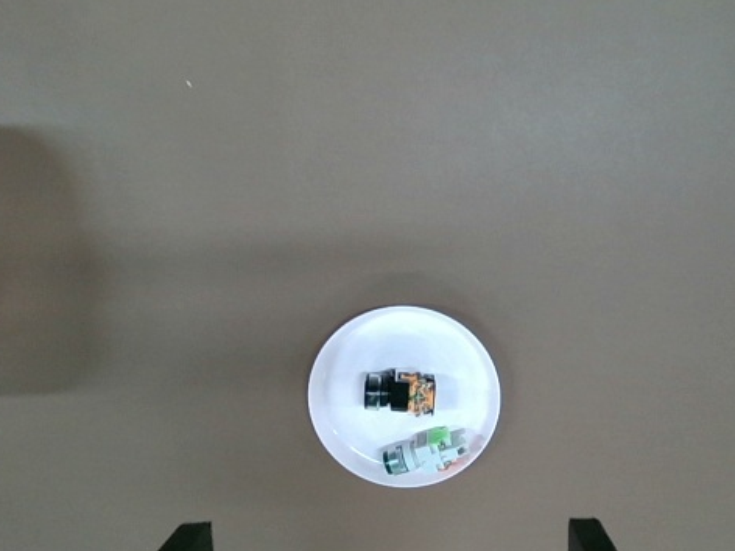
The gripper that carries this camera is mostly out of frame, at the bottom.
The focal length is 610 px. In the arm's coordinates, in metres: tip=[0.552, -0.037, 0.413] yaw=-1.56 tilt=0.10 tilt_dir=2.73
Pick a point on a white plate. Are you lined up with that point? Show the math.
White plate: at (418, 340)
Where the gripper would land: (432, 285)
Offset right in the image ≈ -0.014 m
Offset up in the image ≈ -0.052 m
Image right, in the arm's axes = (cos(yaw), sin(yaw)) = (cos(-1.56), sin(-1.56)) = (0.011, -1.000)
Image up, in the arm's axes = (-sin(yaw), cos(yaw)) = (1.000, 0.011)
Move = offset right × image right + offset up × image up = -0.014 × (0.011, -1.000) + (-0.052) × (1.000, 0.011) = (-0.052, 0.013) m
Goal = tip + move = (0.552, -0.037) + (-0.052, 0.013) = (0.500, -0.024) m
Distance to move = √((-0.052)² + 0.013²) = 0.054 m
Lined up (within 0.02 m)? 0.054 ≥ 0.02, so no
